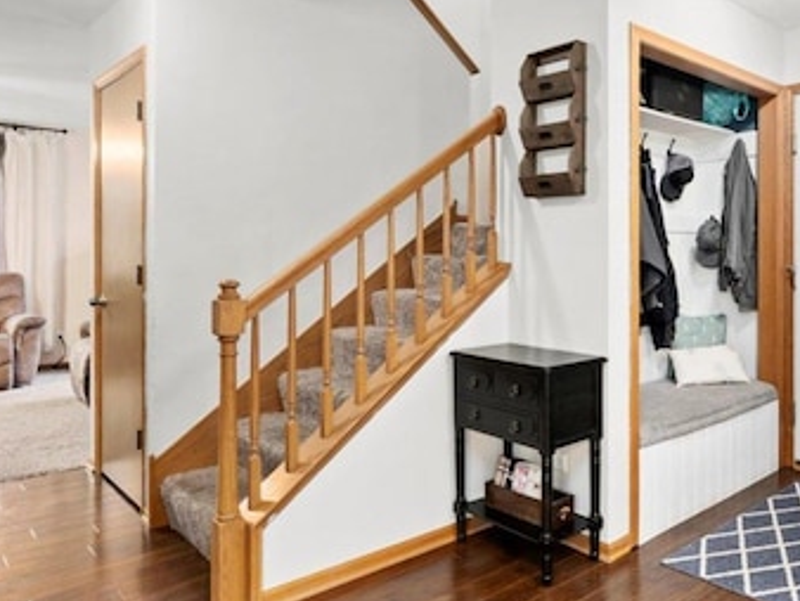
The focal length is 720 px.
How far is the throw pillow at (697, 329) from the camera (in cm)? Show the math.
Endpoints: (675, 332), (727, 330)
Real span ≈ 29.7 cm
Span in pixels = √((727 − 675)² + (332 − 330)²) = 52 px
Distance = focal length × real span ÷ span in pixels = 720 × 29.7 ÷ 52 = 411.2 cm
